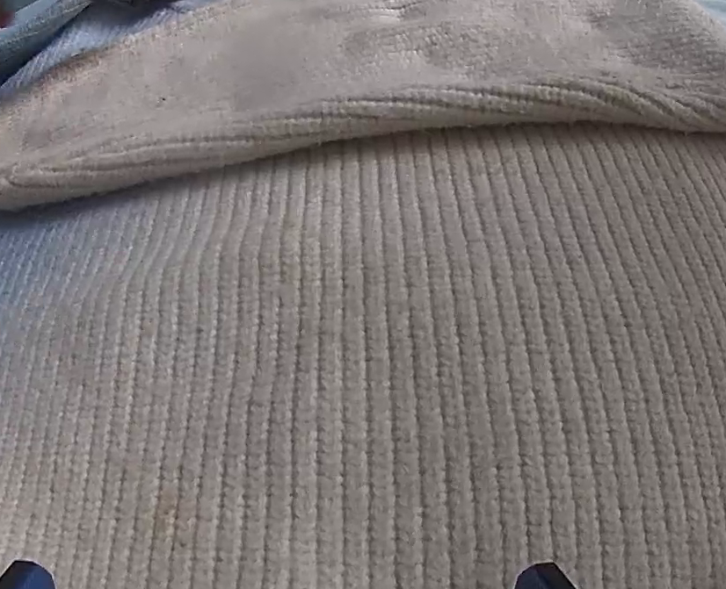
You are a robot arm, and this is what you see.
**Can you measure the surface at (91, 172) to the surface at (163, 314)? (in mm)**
85 millimetres.

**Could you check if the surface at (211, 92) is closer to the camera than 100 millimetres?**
No.

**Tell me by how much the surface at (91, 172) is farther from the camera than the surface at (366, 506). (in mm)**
81 millimetres.

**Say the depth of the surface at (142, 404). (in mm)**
144 millimetres.

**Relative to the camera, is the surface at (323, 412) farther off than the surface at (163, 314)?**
No.

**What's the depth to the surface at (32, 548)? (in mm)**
119 millimetres.

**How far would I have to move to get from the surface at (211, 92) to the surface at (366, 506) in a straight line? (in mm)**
195 millimetres.

